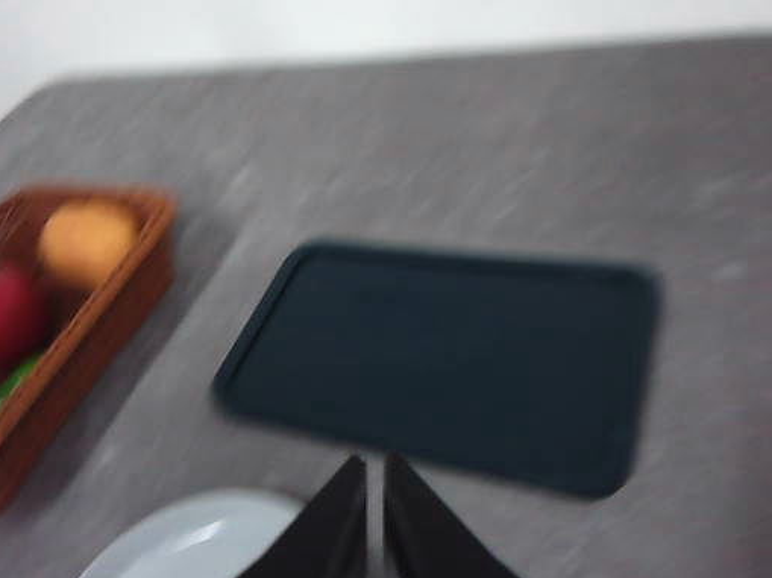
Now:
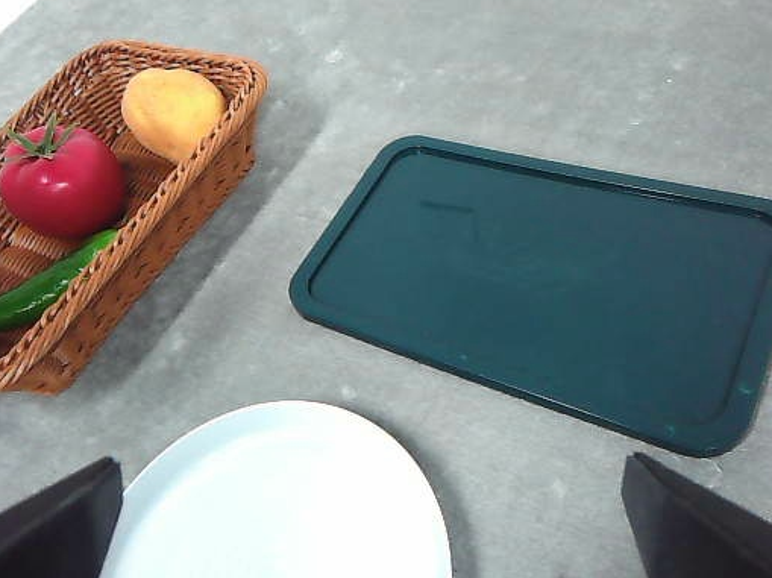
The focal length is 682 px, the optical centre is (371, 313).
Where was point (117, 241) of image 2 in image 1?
[36, 370]
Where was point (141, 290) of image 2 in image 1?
[70, 409]
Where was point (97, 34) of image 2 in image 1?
[21, 180]
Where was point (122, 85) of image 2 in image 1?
[42, 225]
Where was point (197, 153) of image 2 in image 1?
[114, 278]
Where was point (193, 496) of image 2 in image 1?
out of view
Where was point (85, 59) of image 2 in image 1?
[6, 206]
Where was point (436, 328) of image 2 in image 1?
[347, 412]
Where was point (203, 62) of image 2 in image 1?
[116, 198]
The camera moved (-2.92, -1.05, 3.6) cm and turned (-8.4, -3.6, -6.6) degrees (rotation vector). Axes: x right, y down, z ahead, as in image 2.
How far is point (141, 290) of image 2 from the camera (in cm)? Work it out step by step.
In image 1: (70, 409)
Lens distortion: small
With the camera's turn undone = (70, 409) rotated by (8.4, 3.6, 6.6) degrees = (118, 276)
Disparity in x = 118 − 141 = -23 px
Pixels from centre = 118 − 371 = -253 px
Depth = (focal length × move right − pixels from centre × move ahead) ÷ disparity = (682 × (-2.92) − (-253) × 3.6) ÷ (-23) = (-1991.44 − (-910.8)) ÷ (-23) = -1080.64 ÷ (-23) = 47.0 cm
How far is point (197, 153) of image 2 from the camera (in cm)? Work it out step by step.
In image 1: (114, 278)
Lens distortion: small
With the camera's turn undone = (114, 278) rotated by (8.4, 3.6, 6.6) degrees = (168, 151)
Disparity in x = 168 − 197 = -29 px
Pixels from centre = 168 − 371 = -203 px
Depth = (focal length × move right − pixels from centre × move ahead) ÷ disparity = (682 × (-2.92) − (-203) × 3.6) ÷ (-29) = (-1991.44 − (-730.8)) ÷ (-29) = -1260.64 ÷ (-29) = 43.5 cm
